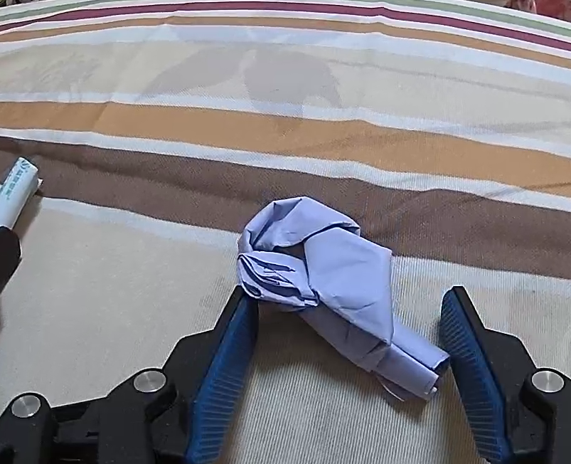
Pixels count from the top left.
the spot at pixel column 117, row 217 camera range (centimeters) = 16
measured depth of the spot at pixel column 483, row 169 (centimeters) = 15
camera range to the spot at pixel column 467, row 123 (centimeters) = 17
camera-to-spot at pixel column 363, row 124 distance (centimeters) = 17
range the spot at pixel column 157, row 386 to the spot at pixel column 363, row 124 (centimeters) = 13
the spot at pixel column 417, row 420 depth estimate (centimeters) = 11
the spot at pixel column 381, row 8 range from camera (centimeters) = 23
